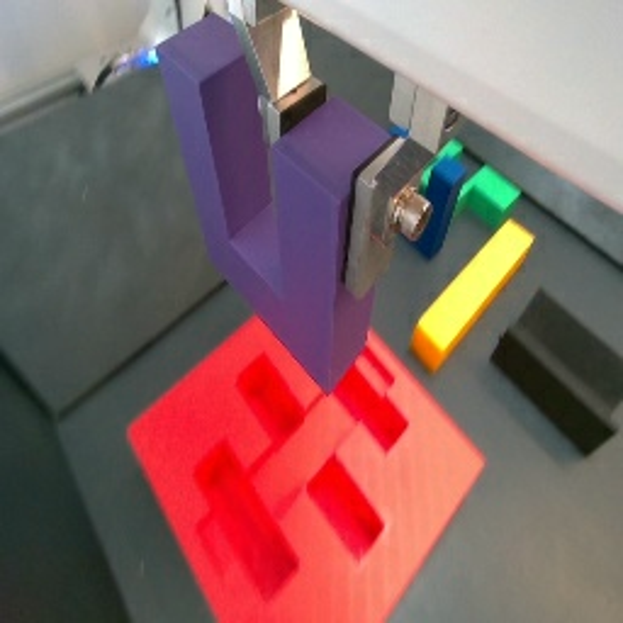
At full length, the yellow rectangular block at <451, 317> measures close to 20.2 cm.
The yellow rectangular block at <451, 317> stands 3.7 cm high.
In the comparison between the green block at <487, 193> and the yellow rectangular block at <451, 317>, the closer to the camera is the yellow rectangular block.
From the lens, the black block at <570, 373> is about 43.3 cm away.
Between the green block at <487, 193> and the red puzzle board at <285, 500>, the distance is 42.5 cm.
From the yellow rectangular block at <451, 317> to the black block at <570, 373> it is 14.9 cm.
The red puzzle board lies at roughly 32.8 cm from the camera.
